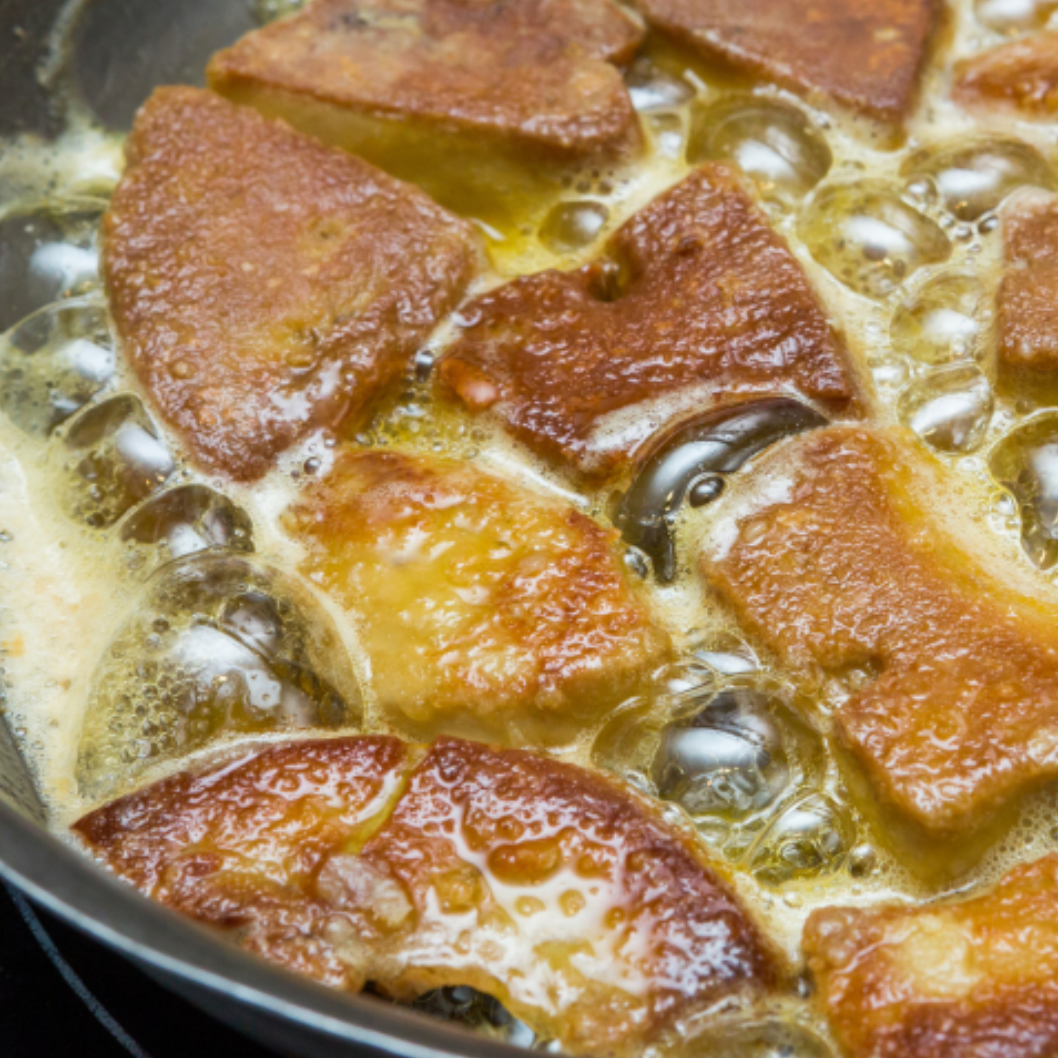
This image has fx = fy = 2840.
Q1. What depth does the camera see the oil bubble at (209, 670) at, in centimeters? A rough figure will do. Reply in plain English.
A1. The oil bubble at (209, 670) is at a depth of 30 centimeters.

Q2. Can you tell how far the foie gras slice at (939, 637) is from the camera, in centimeters? A rough figure will do. Reply in plain English.
A2. The z-distance from the camera to the foie gras slice at (939, 637) is 30 centimeters.

Q3. How much further away from here is the point at (1050, 169) than the point at (1056, 815), in centimeters? A rough figure will do. Reply in plain English.
A3. With the point at (1056, 815) set to zero depth, the point at (1050, 169) sits at 6 centimeters.

Q4. i need the depth for the point at (320, 517)
Measure in centimeters. A rough figure will do. Reply in plain English.
A4. Along the camera's viewing axis, the point at (320, 517) is 31 centimeters out.

Q5. Can you tell how far the point at (336, 693) is from the camera, in centimeters? A rough figure will do. Reply in plain English.
A5. Seen from the camera, the point at (336, 693) lies at a depth of 31 centimeters.

Q6. Measure how far the foie gras slice at (939, 637) and the oil bubble at (209, 670) are from each other. Measure in centimeters. A rough figure will do. Reply in plain English.
A6. The actual distance between the foie gras slice at (939, 637) and the oil bubble at (209, 670) is close to 8 centimeters.

